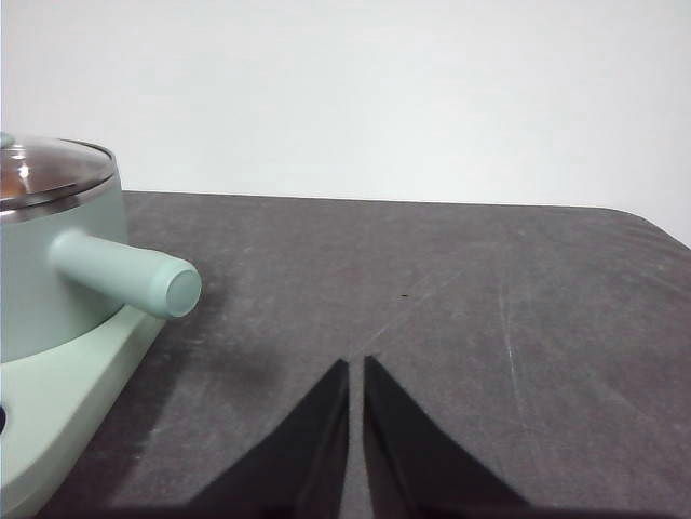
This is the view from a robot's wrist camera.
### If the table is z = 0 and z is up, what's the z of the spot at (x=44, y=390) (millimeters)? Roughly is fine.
Approximately 56 millimeters

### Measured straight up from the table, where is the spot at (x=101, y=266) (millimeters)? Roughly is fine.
Approximately 113 millimeters

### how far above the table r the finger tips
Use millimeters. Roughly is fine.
Approximately 154 millimeters

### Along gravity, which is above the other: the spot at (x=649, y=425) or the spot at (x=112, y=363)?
The spot at (x=112, y=363)

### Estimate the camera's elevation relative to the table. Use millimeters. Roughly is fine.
Approximately 233 millimeters

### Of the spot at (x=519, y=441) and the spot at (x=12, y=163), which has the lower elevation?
The spot at (x=519, y=441)

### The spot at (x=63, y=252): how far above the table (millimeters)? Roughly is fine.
Approximately 114 millimeters

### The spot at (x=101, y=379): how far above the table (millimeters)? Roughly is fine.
Approximately 52 millimeters

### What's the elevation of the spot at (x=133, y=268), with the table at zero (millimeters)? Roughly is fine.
Approximately 118 millimeters

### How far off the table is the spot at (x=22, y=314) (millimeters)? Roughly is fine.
Approximately 82 millimeters

